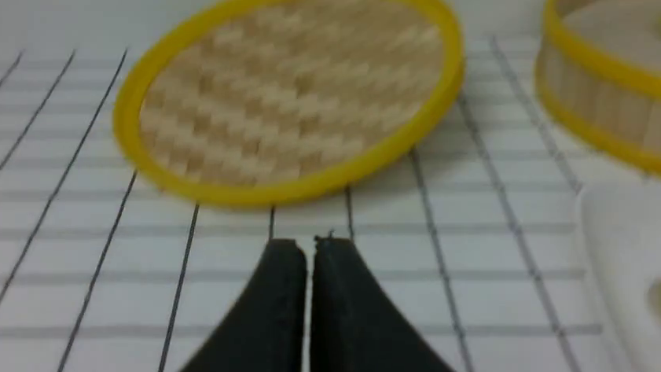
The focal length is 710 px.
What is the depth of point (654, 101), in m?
0.43
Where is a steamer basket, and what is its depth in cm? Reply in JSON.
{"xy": [293, 88], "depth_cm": 53.4}
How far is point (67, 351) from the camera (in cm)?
34.4
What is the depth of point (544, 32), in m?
0.51
